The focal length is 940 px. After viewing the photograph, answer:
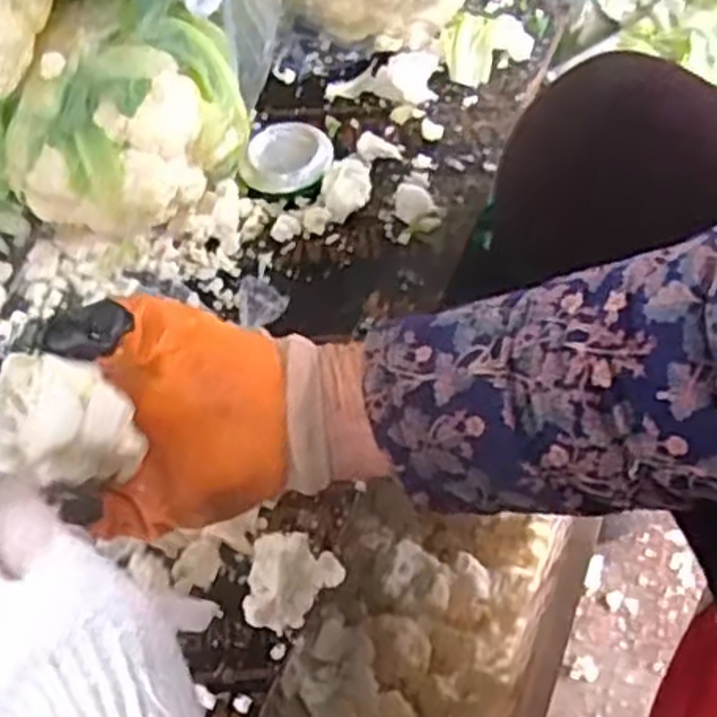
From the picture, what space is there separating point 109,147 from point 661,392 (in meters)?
0.313

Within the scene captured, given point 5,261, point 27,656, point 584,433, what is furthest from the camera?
point 5,261

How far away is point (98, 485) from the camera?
0.417 metres

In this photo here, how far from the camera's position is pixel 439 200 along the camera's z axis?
2.055 ft

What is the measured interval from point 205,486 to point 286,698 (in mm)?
272

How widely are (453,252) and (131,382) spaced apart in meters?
0.279

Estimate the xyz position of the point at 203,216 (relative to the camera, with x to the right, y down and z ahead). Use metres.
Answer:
(-0.097, -0.089, 0.583)

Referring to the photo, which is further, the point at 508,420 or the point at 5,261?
the point at 5,261

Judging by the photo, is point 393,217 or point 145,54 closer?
point 145,54

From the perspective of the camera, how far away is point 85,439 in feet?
1.262

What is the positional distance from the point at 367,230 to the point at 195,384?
243mm

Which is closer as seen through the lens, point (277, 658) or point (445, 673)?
point (277, 658)

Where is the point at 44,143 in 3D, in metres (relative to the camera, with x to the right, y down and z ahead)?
(-0.170, -0.116, 0.502)

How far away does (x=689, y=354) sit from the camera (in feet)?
1.135

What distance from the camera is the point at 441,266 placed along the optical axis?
24.08 inches

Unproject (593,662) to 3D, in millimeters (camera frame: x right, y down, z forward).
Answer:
(202, 263, 813)

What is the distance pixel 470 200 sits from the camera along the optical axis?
2.073ft

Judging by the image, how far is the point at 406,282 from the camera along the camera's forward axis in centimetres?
59.4

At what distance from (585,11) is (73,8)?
0.541 metres

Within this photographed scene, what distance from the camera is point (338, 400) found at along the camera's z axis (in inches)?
16.01

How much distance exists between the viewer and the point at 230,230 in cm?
59.7

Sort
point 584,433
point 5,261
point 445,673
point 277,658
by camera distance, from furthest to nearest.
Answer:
point 445,673, point 5,261, point 277,658, point 584,433

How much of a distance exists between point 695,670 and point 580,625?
0.620ft
